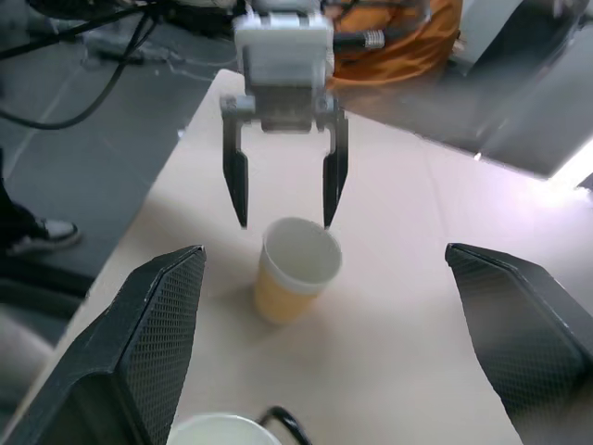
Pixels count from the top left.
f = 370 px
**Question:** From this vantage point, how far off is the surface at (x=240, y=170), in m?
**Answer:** ~0.251 meters

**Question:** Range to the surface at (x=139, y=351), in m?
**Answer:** ~0.062 meters

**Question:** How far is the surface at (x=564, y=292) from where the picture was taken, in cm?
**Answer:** ~6.9 centimeters

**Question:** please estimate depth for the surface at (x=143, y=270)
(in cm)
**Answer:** ~7.7 centimeters

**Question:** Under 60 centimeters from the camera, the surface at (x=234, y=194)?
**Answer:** Yep

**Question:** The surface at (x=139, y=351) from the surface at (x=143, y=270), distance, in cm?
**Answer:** ~2.1 centimeters

